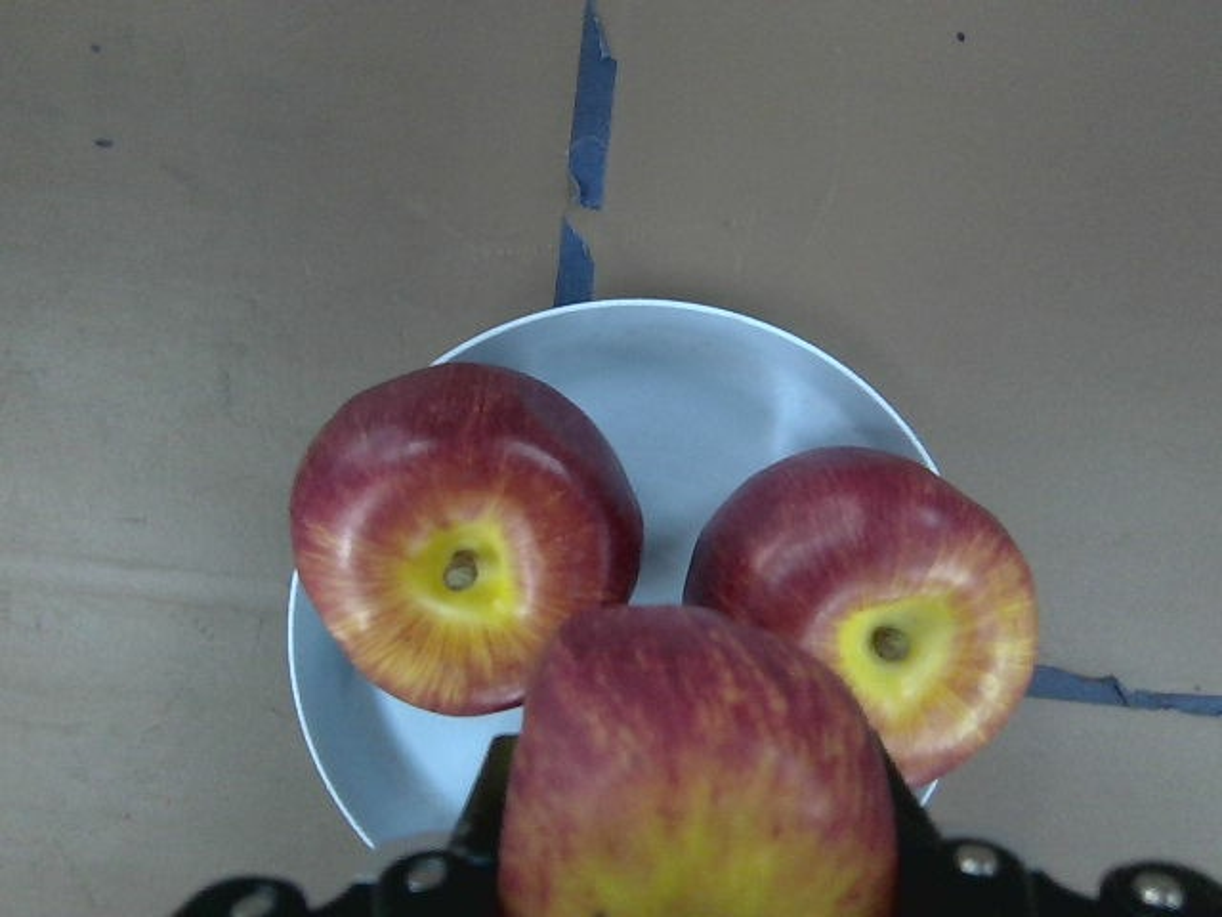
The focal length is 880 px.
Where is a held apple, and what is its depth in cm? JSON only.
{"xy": [697, 801], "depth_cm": 10.6}
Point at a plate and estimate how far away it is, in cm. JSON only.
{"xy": [709, 373], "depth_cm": 23.5}
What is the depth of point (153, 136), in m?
0.234
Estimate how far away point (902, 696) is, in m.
0.183
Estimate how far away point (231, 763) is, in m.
0.259
